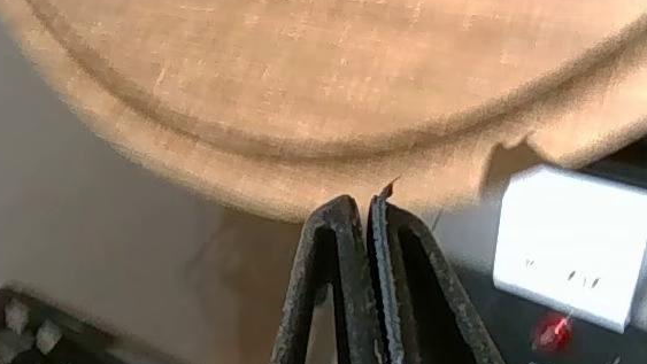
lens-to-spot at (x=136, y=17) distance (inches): 10.2
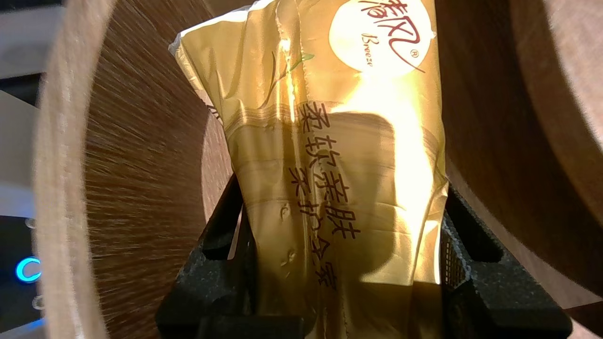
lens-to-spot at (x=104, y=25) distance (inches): 5.2
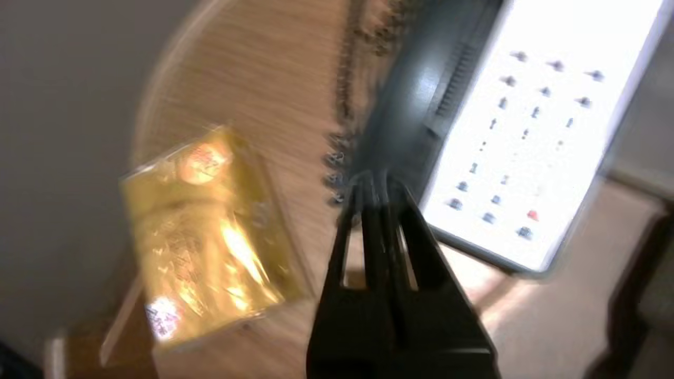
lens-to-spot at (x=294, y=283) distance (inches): 10.3
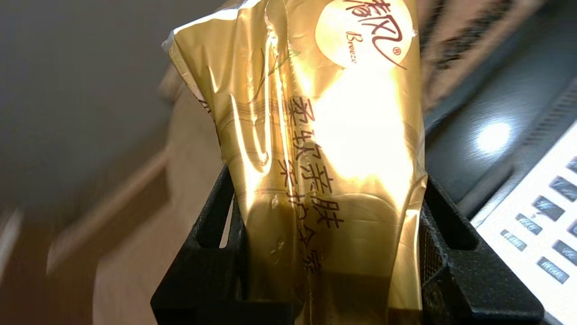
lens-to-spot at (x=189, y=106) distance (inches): 11.5
